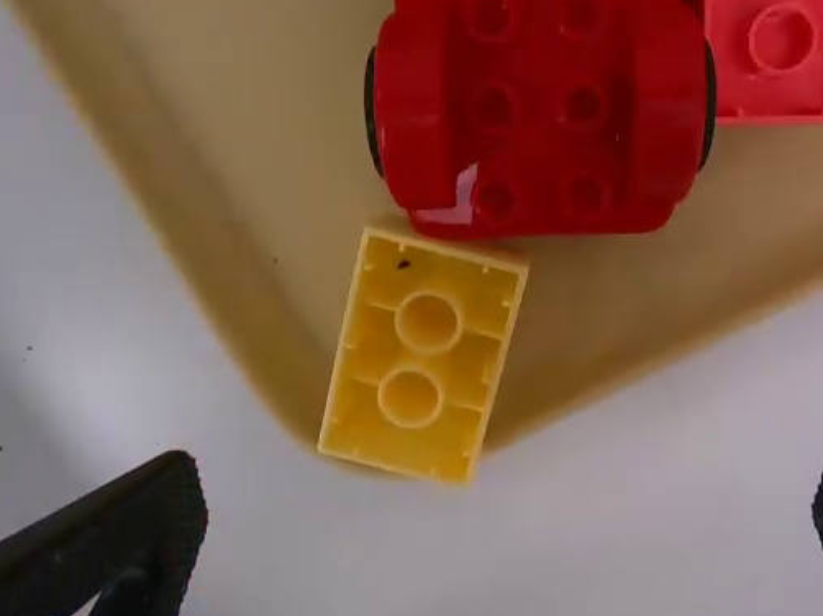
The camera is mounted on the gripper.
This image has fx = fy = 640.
Input: The yellow block at pixel column 413, row 356 doesn't move. Which direction in the frame, up or down, does the red block at pixel column 787, row 0 have to travel to reach it?
Output: down
Input: gripper left or right of the yellow block at pixel column 413, row 356?
Output: right
Input: Relative to the gripper, is the red block at pixel column 787, row 0 positioned on the left or the right in this image?
Output: right
Input: If the gripper moves 7 cm forward, will its fingertips undershoot the red block at pixel column 787, row 0?
Output: nope
